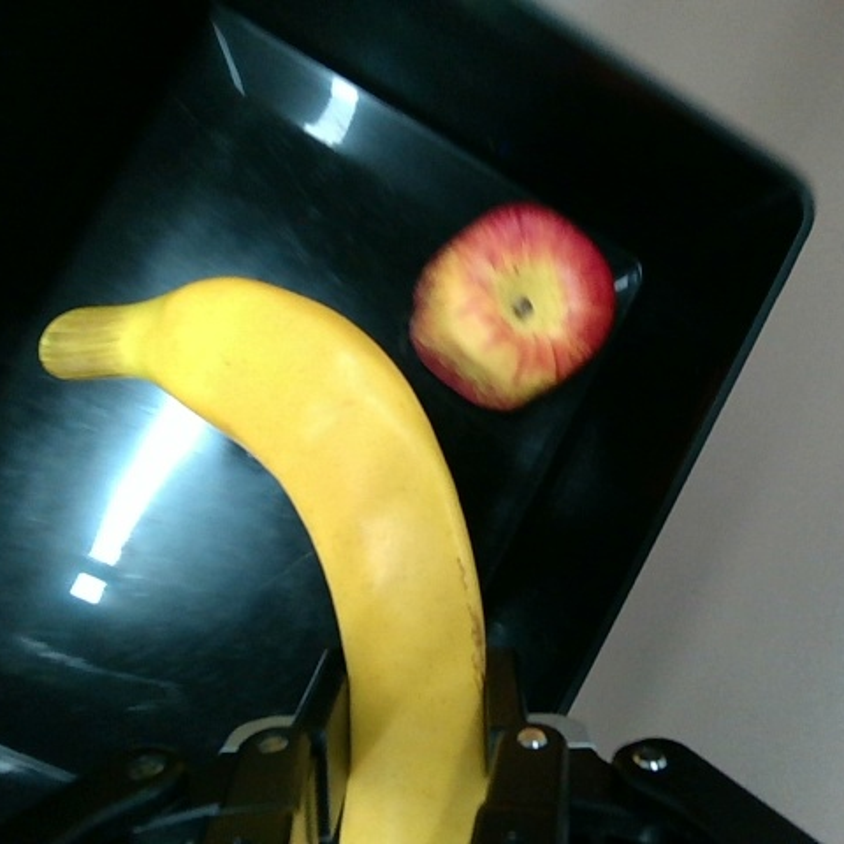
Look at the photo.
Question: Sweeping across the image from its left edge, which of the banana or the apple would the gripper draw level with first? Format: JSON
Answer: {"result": "the banana"}

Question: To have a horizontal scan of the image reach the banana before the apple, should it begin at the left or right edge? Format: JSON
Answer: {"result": "left"}

